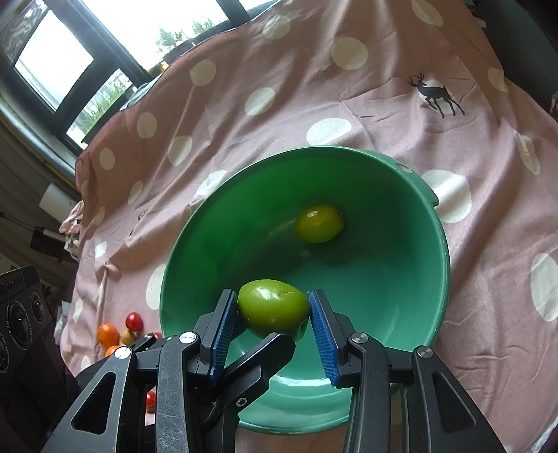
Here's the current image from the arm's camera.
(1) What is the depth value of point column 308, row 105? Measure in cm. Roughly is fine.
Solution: 36 centimetres
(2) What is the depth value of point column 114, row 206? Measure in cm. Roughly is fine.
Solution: 55 centimetres
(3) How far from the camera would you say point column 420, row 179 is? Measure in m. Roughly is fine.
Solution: 0.13 metres
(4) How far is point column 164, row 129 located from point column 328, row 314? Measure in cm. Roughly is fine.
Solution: 56 centimetres
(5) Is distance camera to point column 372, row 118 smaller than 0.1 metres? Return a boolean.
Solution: False
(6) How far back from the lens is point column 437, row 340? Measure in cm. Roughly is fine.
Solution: 12 centimetres
